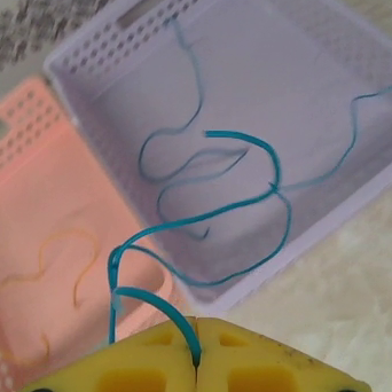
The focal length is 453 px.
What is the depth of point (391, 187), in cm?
39.8
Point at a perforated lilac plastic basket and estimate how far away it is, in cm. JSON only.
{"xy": [310, 86], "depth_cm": 46.1}
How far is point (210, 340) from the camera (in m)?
0.080
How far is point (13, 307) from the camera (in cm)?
47.5
